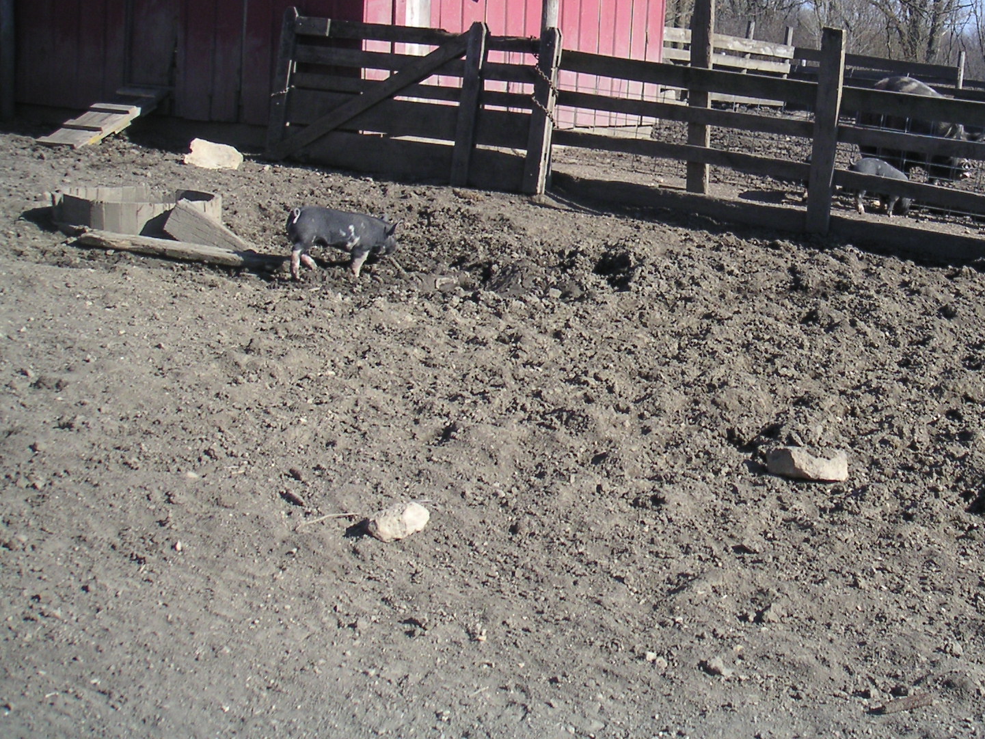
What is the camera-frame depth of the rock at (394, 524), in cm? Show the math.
Opposite edges: (370, 533), (427, 509)
Actual span across the line of sight ≈ 16.9 cm
Span in pixels = √((427 − 370)² + (533 − 509)²) = 62 px
Focal length ≈ 1540 px
Depth = focal length × actual span / span in pixels = 1540 × 16.9 / 62 = 419.8 cm
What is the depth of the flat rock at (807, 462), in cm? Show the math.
Opposite edges: (766, 460), (847, 468)
Actual span across the line of sight ≈ 25.7 cm
Span in pixels = √((847 − 766)² + (468 − 460)²) = 81 px
Depth = focal length × actual span / span in pixels = 1540 × 25.7 / 81 = 488.6 cm
